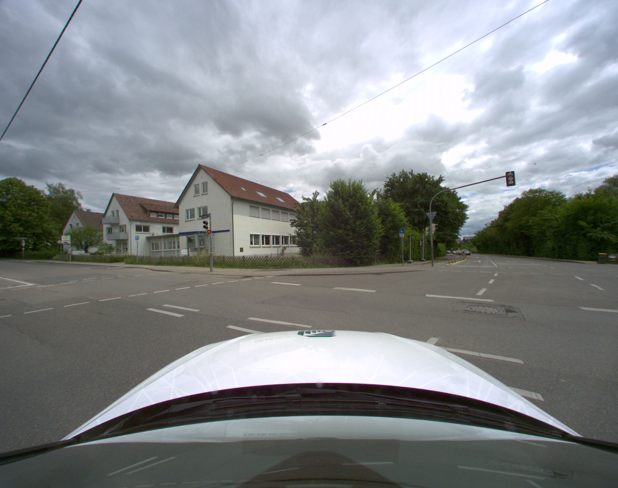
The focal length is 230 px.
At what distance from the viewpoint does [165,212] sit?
4176cm

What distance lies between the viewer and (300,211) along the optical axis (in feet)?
102

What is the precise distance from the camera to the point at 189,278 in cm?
1206

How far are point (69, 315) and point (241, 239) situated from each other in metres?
19.6

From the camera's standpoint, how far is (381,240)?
2370 centimetres

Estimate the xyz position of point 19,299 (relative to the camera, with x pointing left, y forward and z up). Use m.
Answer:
(10.16, 7.99, -1.94)

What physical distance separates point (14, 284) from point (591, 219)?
45.1 meters

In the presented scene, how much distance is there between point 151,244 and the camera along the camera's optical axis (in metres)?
39.3

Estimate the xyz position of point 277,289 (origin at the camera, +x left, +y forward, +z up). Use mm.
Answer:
(1258, 8232, -1659)

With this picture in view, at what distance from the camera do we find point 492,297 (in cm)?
636

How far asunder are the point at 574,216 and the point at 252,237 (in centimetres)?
3542

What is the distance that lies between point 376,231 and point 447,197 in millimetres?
22472

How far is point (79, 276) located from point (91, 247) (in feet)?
194

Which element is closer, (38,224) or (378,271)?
(378,271)

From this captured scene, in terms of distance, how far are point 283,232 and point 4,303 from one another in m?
25.5

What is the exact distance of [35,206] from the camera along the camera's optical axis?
47149mm

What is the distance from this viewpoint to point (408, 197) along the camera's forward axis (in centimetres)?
3614

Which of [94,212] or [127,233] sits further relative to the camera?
[94,212]

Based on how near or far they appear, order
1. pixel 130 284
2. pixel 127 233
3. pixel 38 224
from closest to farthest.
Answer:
pixel 130 284, pixel 127 233, pixel 38 224

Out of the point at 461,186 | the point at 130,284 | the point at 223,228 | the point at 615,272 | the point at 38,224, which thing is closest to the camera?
the point at 130,284

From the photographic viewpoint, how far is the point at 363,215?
1852cm

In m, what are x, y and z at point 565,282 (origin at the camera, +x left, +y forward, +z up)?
(-9.78, 8.98, -1.52)

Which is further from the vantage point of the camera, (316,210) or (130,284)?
(316,210)
